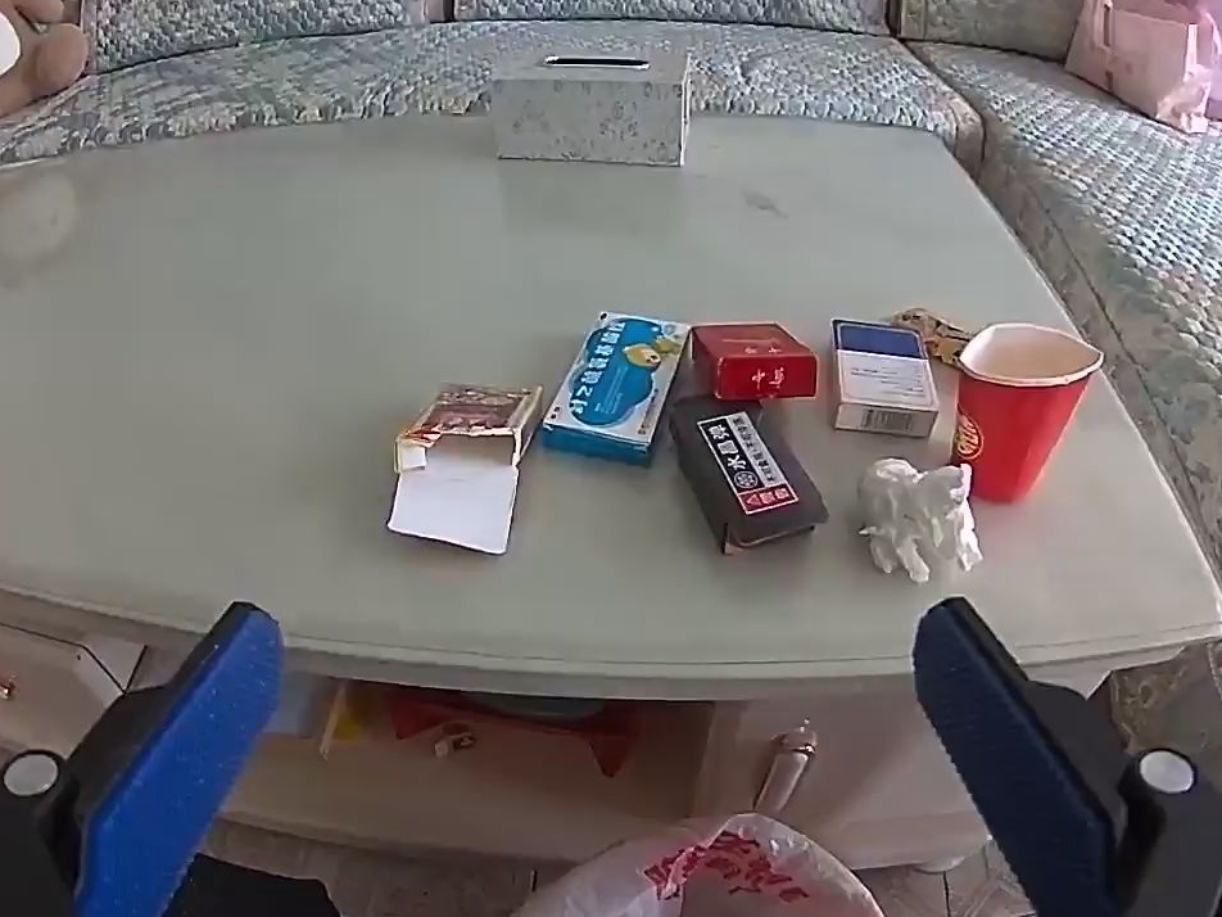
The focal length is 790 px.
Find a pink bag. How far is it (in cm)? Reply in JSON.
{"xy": [1135, 44], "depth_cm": 111.7}
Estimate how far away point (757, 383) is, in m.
0.409
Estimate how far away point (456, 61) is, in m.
1.247
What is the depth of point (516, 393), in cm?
43.8
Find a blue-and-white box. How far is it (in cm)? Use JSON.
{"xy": [573, 108], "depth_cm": 71.4}
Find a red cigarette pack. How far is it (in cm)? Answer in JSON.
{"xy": [743, 362], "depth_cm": 40.7}
